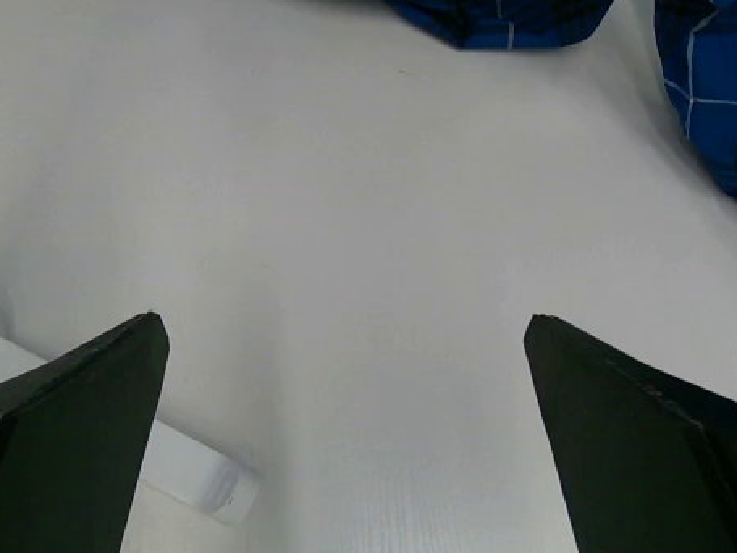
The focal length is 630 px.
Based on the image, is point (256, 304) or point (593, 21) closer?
point (256, 304)

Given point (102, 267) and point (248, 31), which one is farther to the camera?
point (248, 31)

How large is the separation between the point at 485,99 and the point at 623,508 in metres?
0.412

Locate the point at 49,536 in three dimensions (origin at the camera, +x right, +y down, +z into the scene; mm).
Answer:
(-48, 39, 94)

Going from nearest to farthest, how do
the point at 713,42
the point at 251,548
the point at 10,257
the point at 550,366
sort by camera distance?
the point at 550,366
the point at 251,548
the point at 10,257
the point at 713,42

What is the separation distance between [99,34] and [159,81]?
61 mm

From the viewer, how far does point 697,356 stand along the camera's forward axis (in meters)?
0.413

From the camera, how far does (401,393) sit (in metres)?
0.372

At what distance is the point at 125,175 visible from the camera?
1.315 ft

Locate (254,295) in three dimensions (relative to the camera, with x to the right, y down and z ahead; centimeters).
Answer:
(-6.9, 1.1, 38.2)

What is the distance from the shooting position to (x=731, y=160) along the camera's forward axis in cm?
44.0

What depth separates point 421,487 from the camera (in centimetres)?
35.2

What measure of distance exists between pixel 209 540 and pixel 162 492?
3.5 centimetres

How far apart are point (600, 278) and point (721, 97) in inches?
5.71

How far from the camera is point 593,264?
1.407 ft

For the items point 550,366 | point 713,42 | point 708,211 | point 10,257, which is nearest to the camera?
point 550,366

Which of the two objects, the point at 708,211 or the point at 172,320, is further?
the point at 708,211

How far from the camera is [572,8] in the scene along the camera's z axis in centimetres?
47.0

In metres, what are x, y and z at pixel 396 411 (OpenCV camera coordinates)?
(0.016, 0.077, 0.367)

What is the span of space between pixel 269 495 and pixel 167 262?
14.9 cm

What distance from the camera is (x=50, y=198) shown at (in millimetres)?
386

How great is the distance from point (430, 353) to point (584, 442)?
0.266 metres

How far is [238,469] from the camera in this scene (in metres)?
0.319
